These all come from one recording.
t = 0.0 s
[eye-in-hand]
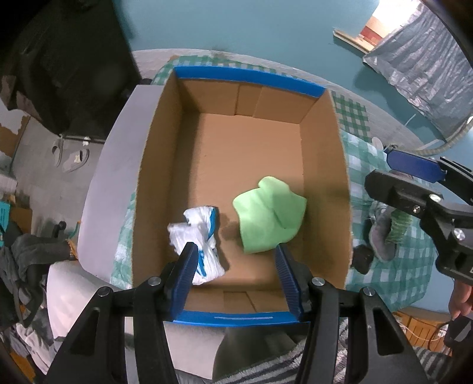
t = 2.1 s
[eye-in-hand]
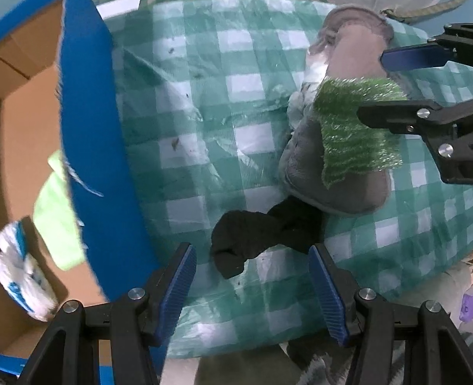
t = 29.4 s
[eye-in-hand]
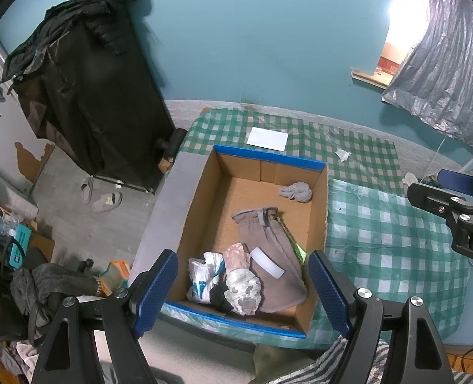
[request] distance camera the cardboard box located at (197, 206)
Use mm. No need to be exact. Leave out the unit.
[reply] 362
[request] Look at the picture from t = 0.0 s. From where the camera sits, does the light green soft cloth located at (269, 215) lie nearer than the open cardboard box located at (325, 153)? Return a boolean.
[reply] false
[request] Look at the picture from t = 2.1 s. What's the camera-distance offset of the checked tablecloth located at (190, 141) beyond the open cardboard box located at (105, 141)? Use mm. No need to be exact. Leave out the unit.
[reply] 57
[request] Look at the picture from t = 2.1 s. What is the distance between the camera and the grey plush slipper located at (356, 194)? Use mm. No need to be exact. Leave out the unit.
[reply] 172
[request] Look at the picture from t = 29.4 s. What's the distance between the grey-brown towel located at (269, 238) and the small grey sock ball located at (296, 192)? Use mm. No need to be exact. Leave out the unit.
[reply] 126
